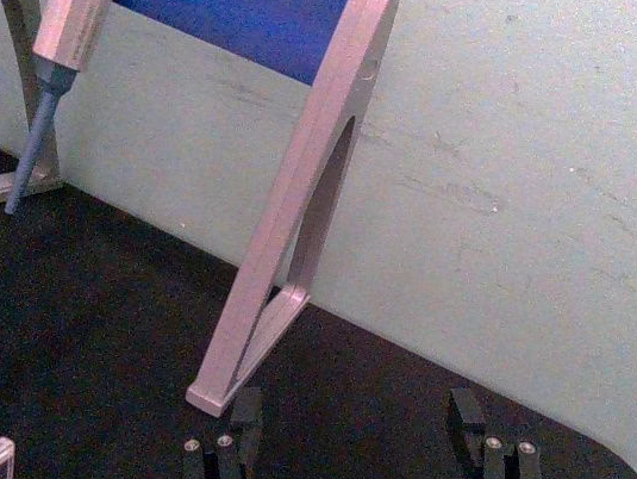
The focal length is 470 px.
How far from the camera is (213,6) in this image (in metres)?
0.274

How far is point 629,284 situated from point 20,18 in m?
0.524

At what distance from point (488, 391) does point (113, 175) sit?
1.384 feet

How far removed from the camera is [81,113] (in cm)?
47.5

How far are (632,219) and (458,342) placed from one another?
173mm

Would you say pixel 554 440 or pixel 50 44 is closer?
pixel 50 44

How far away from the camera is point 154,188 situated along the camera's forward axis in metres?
0.476

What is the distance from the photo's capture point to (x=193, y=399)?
0.972 ft

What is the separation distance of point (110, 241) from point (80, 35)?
20.5 cm

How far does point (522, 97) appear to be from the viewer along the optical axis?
347mm

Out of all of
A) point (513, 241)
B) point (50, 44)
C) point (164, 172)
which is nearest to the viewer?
point (50, 44)

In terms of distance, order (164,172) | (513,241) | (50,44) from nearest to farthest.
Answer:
(50,44) < (513,241) < (164,172)

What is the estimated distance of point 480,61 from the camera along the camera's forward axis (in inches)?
13.71

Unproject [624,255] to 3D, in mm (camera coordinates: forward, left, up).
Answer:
(359, -241, -13)

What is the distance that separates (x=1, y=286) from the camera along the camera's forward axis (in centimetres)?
33.9

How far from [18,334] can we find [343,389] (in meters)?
0.227

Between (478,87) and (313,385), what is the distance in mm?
258

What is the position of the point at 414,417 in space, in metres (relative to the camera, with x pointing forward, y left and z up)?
(0.356, -0.075, -0.138)

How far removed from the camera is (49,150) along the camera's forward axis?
0.458 metres

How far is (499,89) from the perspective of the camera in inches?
13.79

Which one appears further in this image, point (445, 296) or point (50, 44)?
point (445, 296)

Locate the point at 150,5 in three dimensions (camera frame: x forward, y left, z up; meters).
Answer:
(0.282, 0.099, 0.138)

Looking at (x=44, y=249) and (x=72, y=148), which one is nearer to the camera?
(x=44, y=249)
